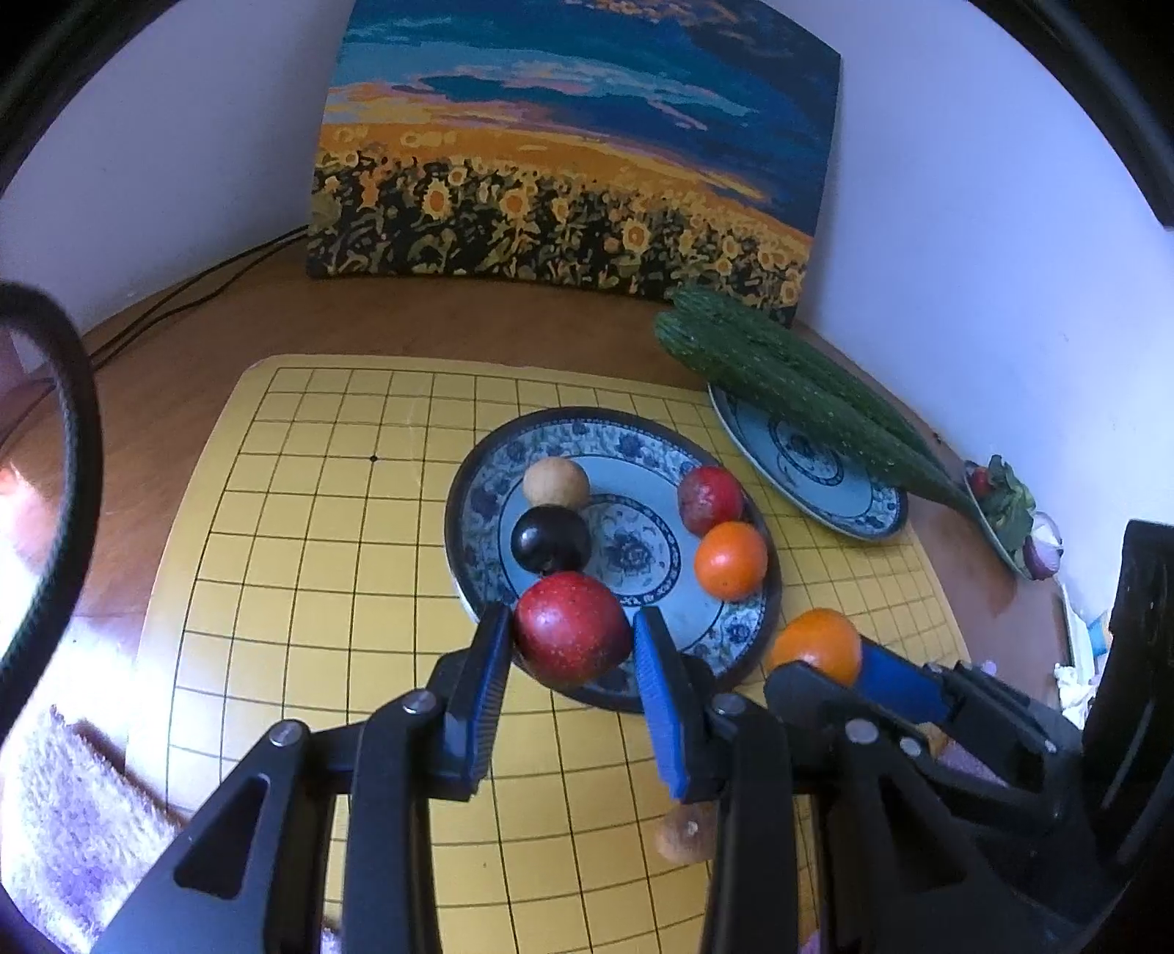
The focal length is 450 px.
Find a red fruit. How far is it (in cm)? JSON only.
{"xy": [572, 630], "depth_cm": 10.8}
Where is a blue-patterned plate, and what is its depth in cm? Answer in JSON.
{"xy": [825, 485], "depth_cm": 26.2}
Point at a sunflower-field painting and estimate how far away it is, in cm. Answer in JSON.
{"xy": [637, 147], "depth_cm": 29.2}
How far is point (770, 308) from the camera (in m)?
0.418
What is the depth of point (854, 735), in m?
0.063
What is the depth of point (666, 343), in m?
0.250
